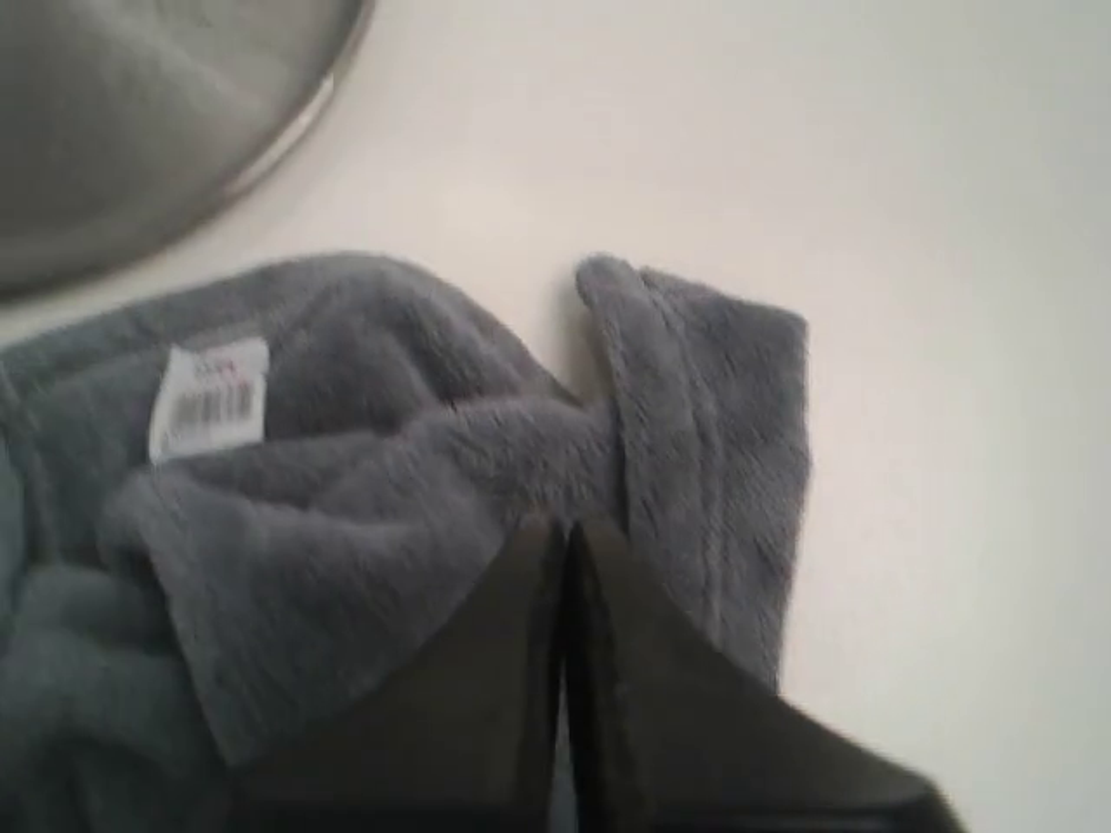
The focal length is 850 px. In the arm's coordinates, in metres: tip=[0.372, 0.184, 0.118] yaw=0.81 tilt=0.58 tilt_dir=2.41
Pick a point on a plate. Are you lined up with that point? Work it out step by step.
Plate: at (122, 122)
Where the gripper would land: (558, 597)
Error right in the image ~ -0.148 m
Error up in the image ~ 0.151 m
Image right, in the arm's axes = (cos(yaw), sin(yaw)) = (cos(0.81), sin(0.81)) = (0.689, 0.724)
Image up, in the arm's axes = (-sin(yaw), cos(yaw)) = (-0.724, 0.689)
Move = error right * image right + error up * image up = -0.148 * (0.689, 0.724) + 0.151 * (-0.724, 0.689) = (-0.211, -0.003) m
Target = tip + move = (0.372, 0.184) + (-0.211, -0.003) = (0.161, 0.181) m
Distance to move = sqrt((-0.211)**2 + (-0.003)**2) = 0.211 m
Lined up (within 0.02 m)? 0.211 >= 0.02, so no
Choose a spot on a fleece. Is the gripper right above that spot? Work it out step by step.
Fleece: at (384, 471)
Where the gripper would land: (558, 597)
Error right in the image ~ -0.045 m
Error up in the image ~ 0.031 m
Image right, in the arm's axes = (cos(yaw), sin(yaw)) = (cos(0.81), sin(0.81)) = (0.689, 0.724)
Image up, in the arm's axes = (-sin(yaw), cos(yaw)) = (-0.724, 0.689)
Move = error right * image right + error up * image up = -0.045 * (0.689, 0.724) + 0.031 * (-0.724, 0.689) = (-0.053, -0.011) m
Target = tip + move = (0.372, 0.184) + (-0.053, -0.011) = (0.319, 0.173) m
Distance to move = sqrt((-0.053)**2 + (-0.011)**2) = 0.054 m
Lined up (within 0.02 m)? 0.054 >= 0.02, so no
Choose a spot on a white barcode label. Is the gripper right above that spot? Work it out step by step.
White barcode label: at (214, 400)
Where the gripper would land: (558, 597)
Error right in the image ~ -0.097 m
Error up in the image ~ 0.053 m
Image right, in the arm's axes = (cos(yaw), sin(yaw)) = (cos(0.81), sin(0.81)) = (0.689, 0.724)
Image up, in the arm's axes = (-sin(yaw), cos(yaw)) = (-0.724, 0.689)
Move = error right * image right + error up * image up = -0.097 * (0.689, 0.724) + 0.053 * (-0.724, 0.689) = (-0.105, -0.034) m
Target = tip + move = (0.372, 0.184) + (-0.105, -0.034) = (0.267, 0.150) m
Distance to move = sqrt((-0.105)**2 + (-0.034)**2) = 0.110 m
Lined up (within 0.02 m)? 0.110 >= 0.02, so no
